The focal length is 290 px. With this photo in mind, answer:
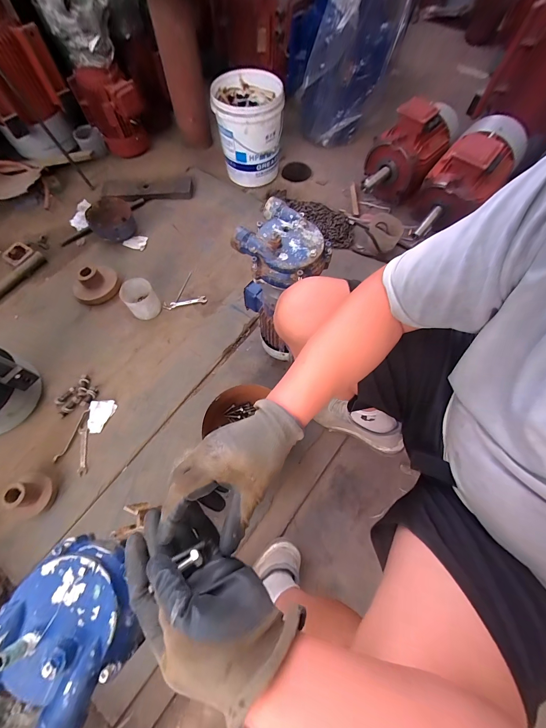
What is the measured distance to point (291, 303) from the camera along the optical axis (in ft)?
1.59

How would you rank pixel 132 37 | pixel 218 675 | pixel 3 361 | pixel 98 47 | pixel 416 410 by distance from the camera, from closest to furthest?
1. pixel 218 675
2. pixel 416 410
3. pixel 3 361
4. pixel 98 47
5. pixel 132 37

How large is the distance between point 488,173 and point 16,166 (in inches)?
83.16

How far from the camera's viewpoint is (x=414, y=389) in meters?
0.51

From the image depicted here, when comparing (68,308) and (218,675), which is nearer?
(218,675)

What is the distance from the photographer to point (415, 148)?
1.18 m

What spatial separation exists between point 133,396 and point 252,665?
86.1cm

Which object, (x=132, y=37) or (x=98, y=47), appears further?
(x=132, y=37)

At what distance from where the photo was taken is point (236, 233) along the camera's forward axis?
59.7 centimetres

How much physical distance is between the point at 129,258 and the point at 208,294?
0.38 m

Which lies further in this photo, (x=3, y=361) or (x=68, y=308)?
(x=68, y=308)

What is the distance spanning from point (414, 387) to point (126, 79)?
1.88 metres

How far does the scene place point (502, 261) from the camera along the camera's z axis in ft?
0.80

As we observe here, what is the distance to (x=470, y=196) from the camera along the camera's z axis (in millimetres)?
1107

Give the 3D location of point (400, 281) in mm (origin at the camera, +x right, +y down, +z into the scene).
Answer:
(151, -97, 342)

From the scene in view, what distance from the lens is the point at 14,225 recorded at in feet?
4.33

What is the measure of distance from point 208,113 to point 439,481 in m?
2.10

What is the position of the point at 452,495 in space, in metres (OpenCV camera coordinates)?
(0.279, 0.204, 0.447)

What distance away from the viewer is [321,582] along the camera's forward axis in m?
0.79

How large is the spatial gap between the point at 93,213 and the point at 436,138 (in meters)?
1.50

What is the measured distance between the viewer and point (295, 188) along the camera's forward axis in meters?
1.45

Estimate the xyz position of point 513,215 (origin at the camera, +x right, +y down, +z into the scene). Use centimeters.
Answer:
(19.2, -11.8, 22.9)

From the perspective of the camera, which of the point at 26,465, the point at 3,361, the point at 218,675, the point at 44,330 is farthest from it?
the point at 44,330
